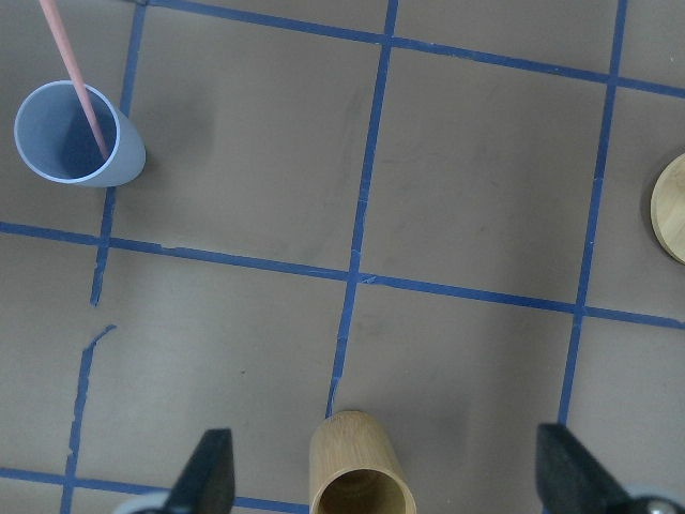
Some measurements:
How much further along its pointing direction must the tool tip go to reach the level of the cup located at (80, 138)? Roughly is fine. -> approx. 31 centimetres
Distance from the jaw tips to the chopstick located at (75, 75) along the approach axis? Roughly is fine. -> approx. 22 centimetres
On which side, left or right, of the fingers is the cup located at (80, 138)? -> left
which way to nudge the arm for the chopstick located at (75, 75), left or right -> left
